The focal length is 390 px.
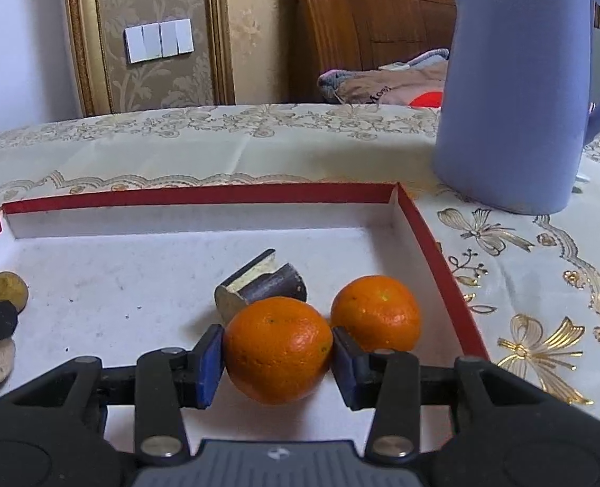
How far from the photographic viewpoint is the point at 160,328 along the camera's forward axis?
0.203 m

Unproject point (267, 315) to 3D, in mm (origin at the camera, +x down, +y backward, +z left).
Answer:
(24, -130, 11)

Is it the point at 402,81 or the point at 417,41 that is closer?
the point at 402,81

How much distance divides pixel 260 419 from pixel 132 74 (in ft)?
2.997

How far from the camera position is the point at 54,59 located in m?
0.752

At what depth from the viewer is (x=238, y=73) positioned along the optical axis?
3.457 ft

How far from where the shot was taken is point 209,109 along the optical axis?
55.9cm

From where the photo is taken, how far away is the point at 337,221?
0.904 ft

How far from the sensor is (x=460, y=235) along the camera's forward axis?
0.275 meters

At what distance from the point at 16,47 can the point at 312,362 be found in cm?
100.5

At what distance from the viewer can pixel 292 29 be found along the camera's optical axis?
1100 millimetres

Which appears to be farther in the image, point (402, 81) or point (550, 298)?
point (402, 81)

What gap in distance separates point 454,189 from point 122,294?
0.942 feet

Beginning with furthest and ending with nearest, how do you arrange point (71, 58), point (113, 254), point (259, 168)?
point (71, 58) > point (259, 168) > point (113, 254)

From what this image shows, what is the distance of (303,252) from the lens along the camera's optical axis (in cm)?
25.7

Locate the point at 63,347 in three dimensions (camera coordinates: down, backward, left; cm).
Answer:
(5.9, -18.7, 13.1)

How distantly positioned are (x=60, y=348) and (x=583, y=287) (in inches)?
13.15
